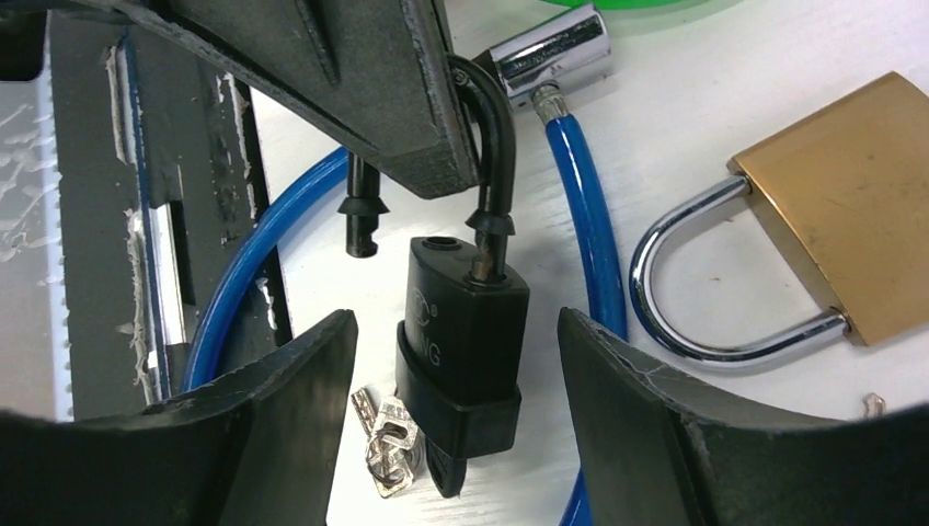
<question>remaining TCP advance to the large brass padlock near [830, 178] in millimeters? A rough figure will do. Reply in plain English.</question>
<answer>25mm in the pointing direction.</answer>
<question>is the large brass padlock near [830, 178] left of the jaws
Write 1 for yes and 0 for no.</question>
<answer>0</answer>
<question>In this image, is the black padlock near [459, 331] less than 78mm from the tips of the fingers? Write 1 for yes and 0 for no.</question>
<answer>1</answer>
